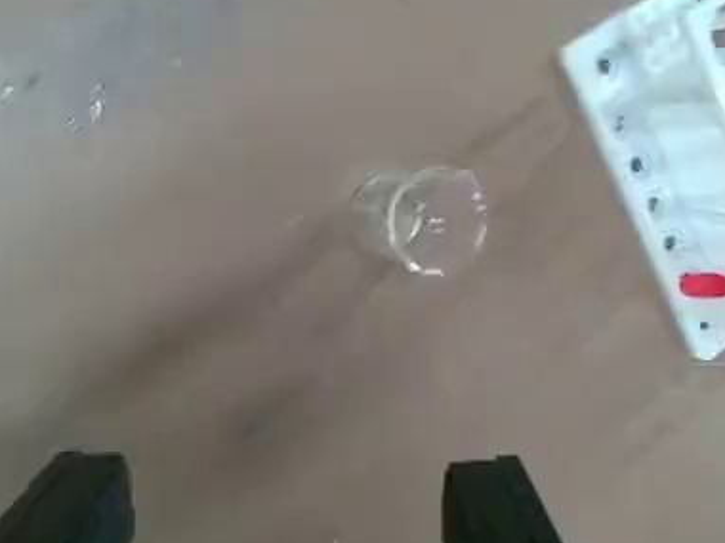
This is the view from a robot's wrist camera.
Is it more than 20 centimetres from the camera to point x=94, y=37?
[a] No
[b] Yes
[b] Yes
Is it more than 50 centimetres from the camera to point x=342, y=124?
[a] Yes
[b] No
[b] No
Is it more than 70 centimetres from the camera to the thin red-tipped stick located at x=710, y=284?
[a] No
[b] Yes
[a] No
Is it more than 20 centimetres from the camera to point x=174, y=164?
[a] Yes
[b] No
[a] Yes
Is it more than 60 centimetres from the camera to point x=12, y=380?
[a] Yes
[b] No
[b] No
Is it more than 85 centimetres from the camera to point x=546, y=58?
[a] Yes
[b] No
[b] No
